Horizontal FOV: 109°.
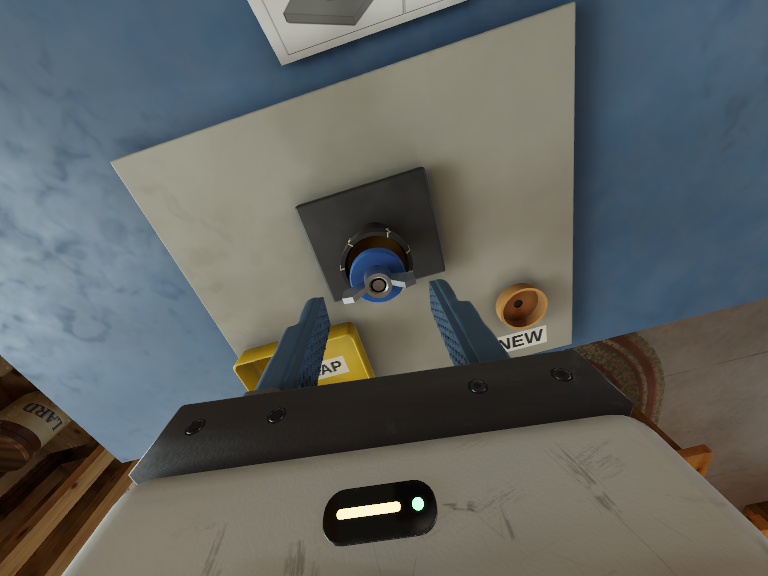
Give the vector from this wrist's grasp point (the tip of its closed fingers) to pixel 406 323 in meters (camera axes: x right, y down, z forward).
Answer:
(0.032, 0.036, 0.182)

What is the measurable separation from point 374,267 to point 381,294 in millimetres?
19

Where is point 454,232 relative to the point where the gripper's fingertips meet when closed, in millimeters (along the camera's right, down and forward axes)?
(80, -70, 136)

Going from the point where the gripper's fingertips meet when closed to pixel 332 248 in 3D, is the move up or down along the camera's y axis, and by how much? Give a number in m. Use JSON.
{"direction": "up", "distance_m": 0.050}

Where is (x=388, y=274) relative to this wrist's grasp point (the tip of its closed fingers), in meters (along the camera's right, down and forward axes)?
(0.006, -0.018, 0.019)

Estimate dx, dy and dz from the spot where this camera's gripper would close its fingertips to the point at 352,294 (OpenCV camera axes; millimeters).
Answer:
(-17, -5, 13)

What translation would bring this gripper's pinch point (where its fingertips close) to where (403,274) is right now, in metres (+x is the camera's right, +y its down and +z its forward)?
(0.016, -0.018, 0.018)

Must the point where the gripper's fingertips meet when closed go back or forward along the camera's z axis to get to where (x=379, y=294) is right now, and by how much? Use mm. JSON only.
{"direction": "forward", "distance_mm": 21}

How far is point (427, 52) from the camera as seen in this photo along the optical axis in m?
0.233

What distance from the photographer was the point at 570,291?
339 mm

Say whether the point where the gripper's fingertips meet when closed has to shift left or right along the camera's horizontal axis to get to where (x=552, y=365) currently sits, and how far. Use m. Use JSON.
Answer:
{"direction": "right", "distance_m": 0.047}

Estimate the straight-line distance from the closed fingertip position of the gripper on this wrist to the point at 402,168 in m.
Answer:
0.167

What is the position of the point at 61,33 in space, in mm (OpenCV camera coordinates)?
(-264, -208, 225)

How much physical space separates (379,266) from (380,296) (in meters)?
0.020

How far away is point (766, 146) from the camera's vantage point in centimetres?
29.1

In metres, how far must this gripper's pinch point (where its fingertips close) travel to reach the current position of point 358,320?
0.182

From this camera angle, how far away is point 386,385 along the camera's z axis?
7.2 centimetres

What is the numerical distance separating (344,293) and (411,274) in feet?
0.150

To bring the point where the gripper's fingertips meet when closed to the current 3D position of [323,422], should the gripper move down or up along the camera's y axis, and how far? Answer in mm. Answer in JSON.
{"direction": "down", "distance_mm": 23}

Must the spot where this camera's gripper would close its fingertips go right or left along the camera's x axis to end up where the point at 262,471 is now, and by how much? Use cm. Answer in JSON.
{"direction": "left", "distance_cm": 2.1}
